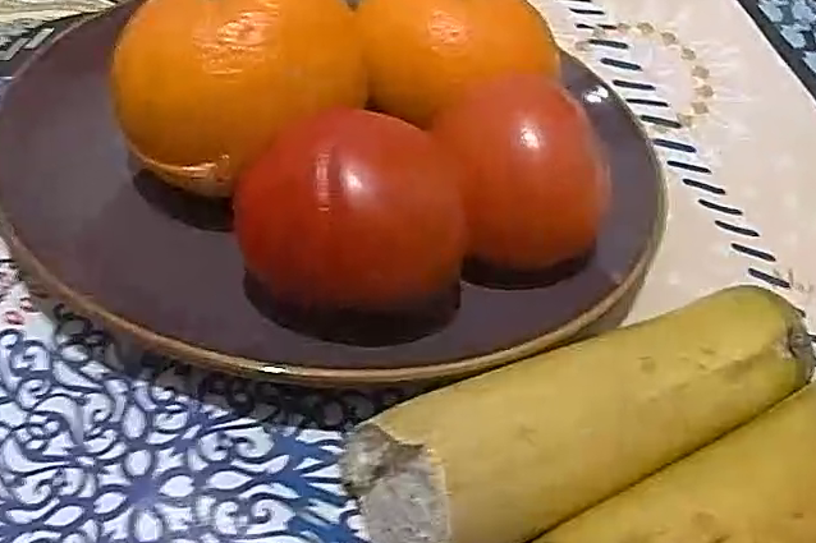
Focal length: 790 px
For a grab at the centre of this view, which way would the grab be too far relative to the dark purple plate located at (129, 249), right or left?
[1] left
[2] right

[2] right

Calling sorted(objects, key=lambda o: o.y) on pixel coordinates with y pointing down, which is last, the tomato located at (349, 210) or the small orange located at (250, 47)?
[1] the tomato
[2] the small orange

[1] the tomato

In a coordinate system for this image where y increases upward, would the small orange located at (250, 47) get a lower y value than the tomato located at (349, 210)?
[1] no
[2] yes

[1] no

